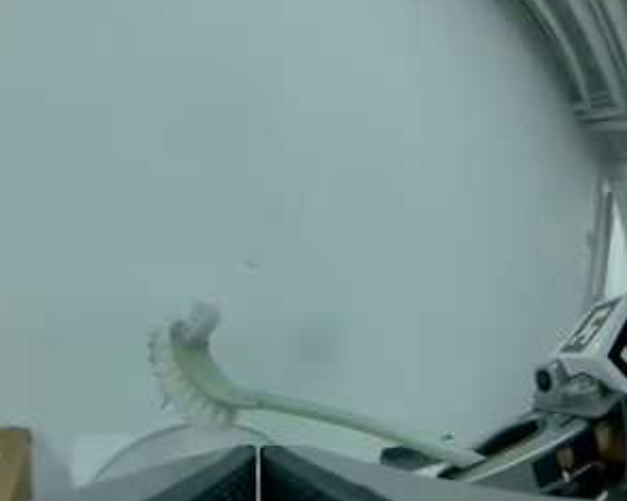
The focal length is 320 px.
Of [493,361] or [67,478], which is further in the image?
[493,361]

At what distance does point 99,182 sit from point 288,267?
40.3cm

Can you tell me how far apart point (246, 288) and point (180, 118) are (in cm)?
35.1

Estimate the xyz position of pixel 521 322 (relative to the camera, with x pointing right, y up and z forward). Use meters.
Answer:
(0.980, -0.312, 1.400)

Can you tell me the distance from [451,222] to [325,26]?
662 mm

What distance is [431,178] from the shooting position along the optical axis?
3.122 feet

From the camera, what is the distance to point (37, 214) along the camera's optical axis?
1.341ft

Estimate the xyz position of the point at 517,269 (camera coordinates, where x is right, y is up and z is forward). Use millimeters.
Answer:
(884, -65, 1328)

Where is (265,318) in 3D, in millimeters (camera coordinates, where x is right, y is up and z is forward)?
(-97, -141, 649)

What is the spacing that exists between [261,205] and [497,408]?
1462 mm

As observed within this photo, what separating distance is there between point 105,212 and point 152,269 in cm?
13.0

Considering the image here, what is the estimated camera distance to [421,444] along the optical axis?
8.10 inches

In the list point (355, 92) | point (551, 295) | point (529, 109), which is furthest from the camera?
point (551, 295)

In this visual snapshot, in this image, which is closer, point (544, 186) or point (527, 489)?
point (527, 489)

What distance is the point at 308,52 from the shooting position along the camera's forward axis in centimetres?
70.5

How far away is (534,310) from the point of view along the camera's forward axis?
58.77 inches

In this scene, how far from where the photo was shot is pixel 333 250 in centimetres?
74.6

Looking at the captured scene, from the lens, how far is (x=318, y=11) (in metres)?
0.72

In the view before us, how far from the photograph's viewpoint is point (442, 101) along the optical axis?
990 mm

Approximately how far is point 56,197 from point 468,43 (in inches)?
54.79

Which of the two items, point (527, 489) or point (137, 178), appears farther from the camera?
point (137, 178)

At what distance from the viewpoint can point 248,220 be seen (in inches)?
24.67

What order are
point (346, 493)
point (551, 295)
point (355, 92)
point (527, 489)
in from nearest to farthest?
point (346, 493) < point (527, 489) < point (355, 92) < point (551, 295)
